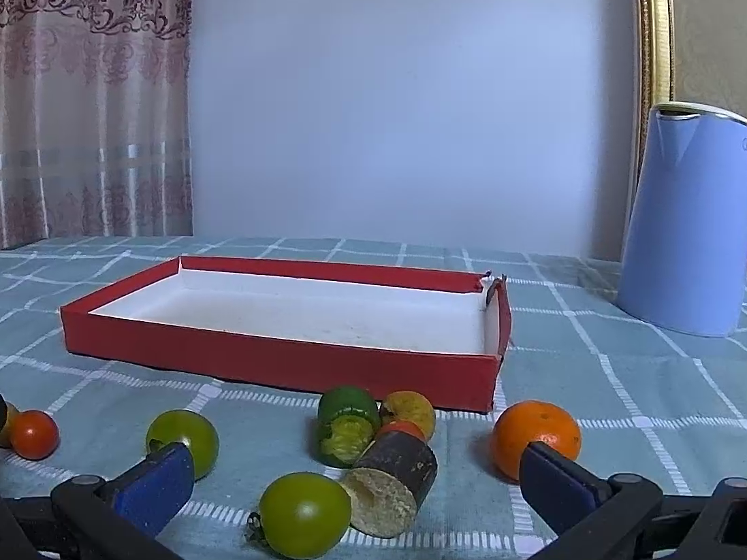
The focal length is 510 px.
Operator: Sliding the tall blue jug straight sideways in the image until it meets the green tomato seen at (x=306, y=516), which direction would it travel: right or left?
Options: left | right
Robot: left
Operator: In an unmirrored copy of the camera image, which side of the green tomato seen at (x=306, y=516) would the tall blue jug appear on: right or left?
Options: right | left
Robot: right
